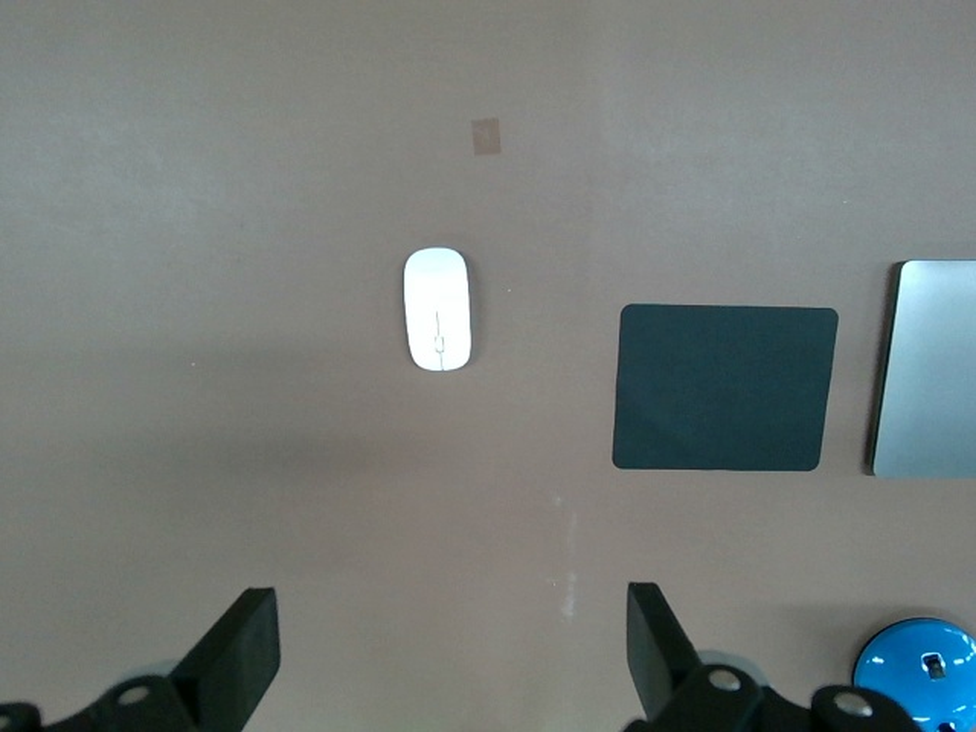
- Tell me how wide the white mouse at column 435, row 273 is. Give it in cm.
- Something like 5.6 cm.
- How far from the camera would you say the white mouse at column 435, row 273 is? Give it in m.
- Maybe 0.526 m.
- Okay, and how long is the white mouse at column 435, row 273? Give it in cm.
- Best guess, 11.0 cm.
